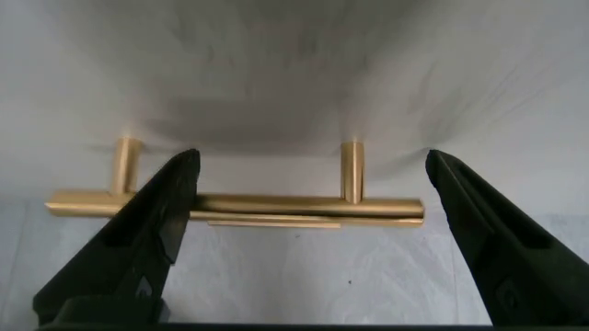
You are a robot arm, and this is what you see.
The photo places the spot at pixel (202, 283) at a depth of 52 centimeters.
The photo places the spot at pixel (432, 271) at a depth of 51 centimeters.
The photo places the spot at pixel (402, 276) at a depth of 51 centimeters.
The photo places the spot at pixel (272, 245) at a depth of 53 centimeters.
